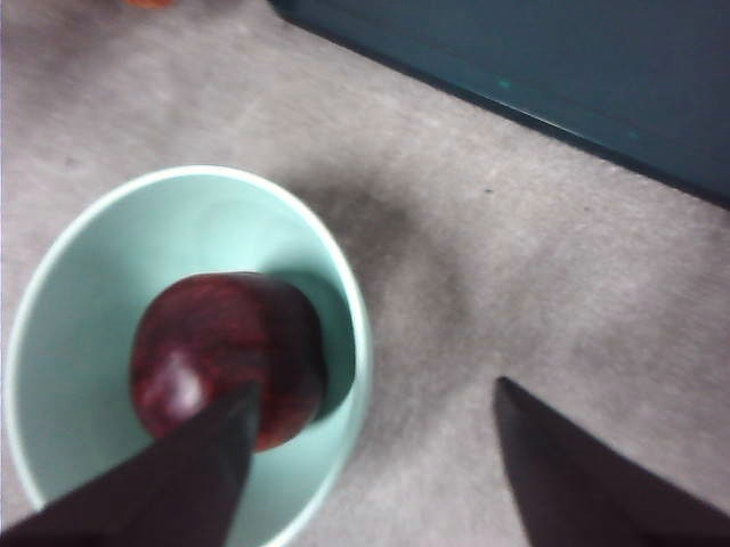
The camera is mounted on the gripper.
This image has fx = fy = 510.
The depth at point column 293, row 318 is 0.168 m.
The distance between the lens and point column 121, row 45 is 0.250 m.
The photo places point column 430, row 26 at a depth of 0.205 m.
From the viewpoint of this photo, point column 173, row 245 is 0.183 m away.
In the real scene, point column 382, row 298 and point column 293, row 318 are separated by 0.040 m, point to point.
The camera is separated from point column 486, row 348 by 0.182 m.
